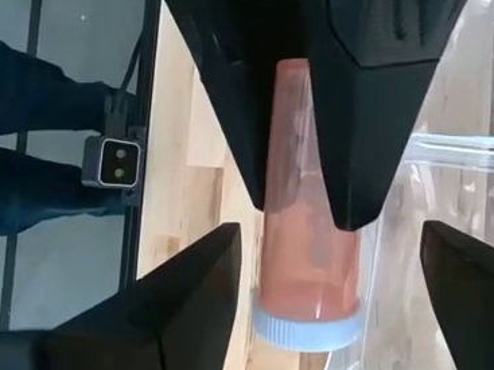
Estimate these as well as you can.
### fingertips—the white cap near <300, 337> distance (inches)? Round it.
1

